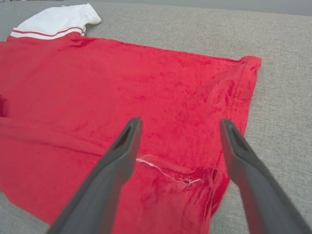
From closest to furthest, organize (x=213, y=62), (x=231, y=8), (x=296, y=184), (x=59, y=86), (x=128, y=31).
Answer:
(x=296, y=184) → (x=213, y=62) → (x=59, y=86) → (x=128, y=31) → (x=231, y=8)

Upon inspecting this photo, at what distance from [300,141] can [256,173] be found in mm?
147

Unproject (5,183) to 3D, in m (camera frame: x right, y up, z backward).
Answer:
(-0.167, -0.075, -0.232)

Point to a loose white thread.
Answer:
(150, 165)

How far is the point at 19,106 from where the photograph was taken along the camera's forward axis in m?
0.282

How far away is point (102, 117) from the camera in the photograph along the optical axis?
239mm

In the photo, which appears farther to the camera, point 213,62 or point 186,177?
point 213,62

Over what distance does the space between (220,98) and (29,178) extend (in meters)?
0.227

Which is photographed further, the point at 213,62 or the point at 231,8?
the point at 231,8

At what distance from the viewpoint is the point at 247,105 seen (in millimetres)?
200

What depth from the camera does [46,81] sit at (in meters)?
0.294

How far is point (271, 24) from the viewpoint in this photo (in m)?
0.276

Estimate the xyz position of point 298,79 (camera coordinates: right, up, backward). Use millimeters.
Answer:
(166, 43, -212)

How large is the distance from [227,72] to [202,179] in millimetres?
124

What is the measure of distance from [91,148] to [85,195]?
16.0 cm

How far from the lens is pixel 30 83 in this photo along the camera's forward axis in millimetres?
300

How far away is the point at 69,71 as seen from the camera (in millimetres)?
293

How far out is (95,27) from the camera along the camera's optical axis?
348 mm
